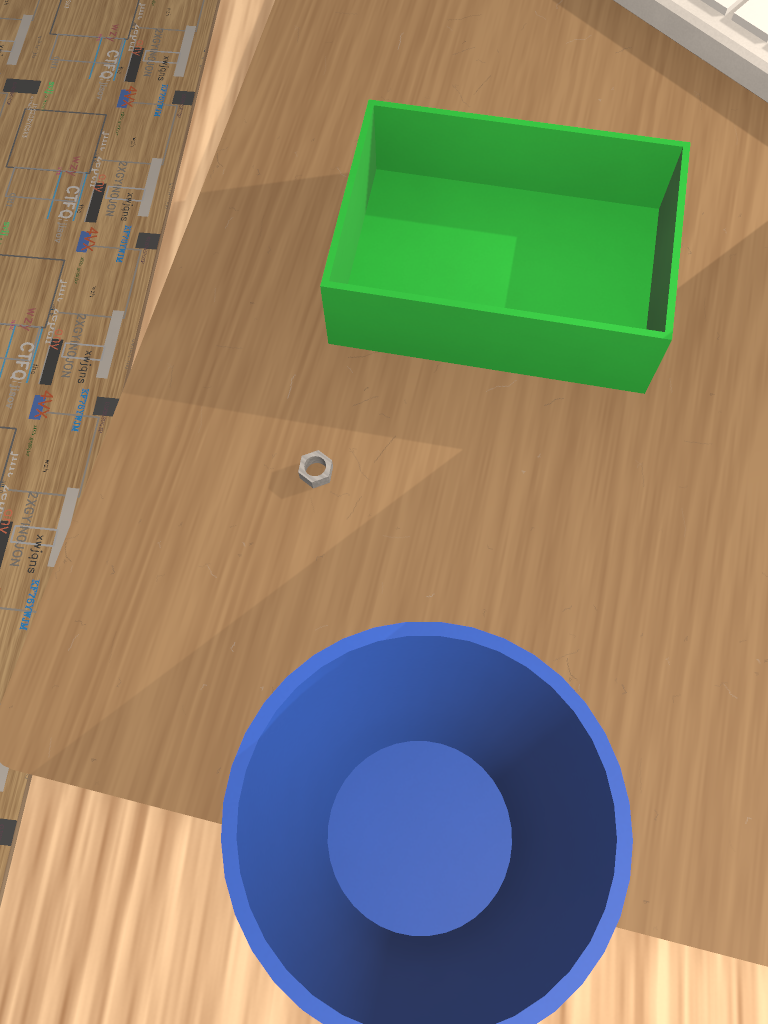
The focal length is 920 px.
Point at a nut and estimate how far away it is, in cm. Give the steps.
Position in the image: (312, 460)
Endpoints: (299, 474), (332, 463)
Size in pixels = √((332 − 299)² + (474 − 463)²) = 35 px
Physical size ≈ 1.0 cm
Distance from the camera = focal length × physical size / size in pixels = 920 × 1.0 / 35 = 26.3 cm
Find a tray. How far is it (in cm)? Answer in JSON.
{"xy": [508, 245], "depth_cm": 31.5}
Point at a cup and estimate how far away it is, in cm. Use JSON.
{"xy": [426, 831], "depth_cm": 24.6}
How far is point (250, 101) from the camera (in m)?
0.345
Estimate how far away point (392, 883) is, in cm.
24.1
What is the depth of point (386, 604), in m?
0.273
